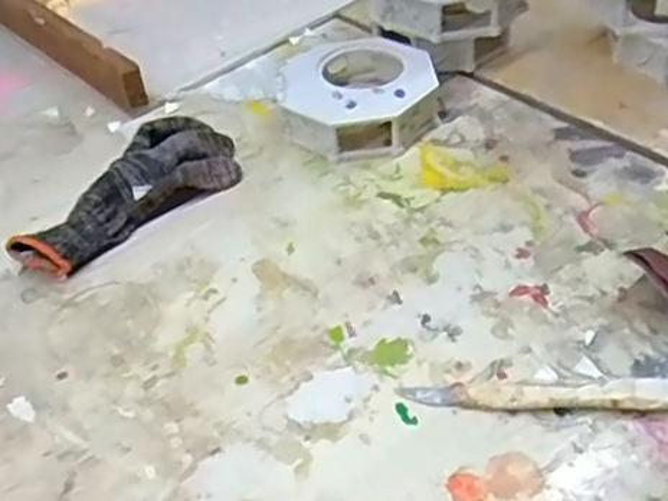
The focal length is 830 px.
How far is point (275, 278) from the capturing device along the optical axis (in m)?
0.518

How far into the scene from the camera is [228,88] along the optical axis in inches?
27.41

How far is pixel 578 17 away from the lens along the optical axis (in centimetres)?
71.6

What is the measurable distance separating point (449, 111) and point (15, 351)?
355 millimetres

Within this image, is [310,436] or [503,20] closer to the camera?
[310,436]

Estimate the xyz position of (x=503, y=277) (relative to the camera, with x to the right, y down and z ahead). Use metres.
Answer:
(0.102, 0.016, 0.504)

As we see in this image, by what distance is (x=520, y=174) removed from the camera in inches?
22.57

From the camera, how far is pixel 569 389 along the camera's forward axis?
427 mm

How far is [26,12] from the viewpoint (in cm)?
74.3

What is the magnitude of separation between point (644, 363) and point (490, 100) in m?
0.272

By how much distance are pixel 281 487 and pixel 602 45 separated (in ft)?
1.555

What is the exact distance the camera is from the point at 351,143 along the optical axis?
0.619m

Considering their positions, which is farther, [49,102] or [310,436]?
[49,102]

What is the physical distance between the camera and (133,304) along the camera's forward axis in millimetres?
512

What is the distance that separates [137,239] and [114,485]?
7.44 inches

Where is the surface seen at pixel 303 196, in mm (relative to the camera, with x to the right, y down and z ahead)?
(-21, -37, 577)

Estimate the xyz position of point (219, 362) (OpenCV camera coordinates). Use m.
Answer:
(-0.065, 0.063, 0.470)

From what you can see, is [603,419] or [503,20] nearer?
[603,419]

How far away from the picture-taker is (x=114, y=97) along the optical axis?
0.671 m

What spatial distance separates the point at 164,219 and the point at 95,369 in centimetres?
12.9

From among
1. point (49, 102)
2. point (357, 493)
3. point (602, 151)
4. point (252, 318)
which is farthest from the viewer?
point (49, 102)

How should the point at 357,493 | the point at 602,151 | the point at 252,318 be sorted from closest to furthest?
the point at 357,493
the point at 252,318
the point at 602,151

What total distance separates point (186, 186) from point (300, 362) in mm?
174
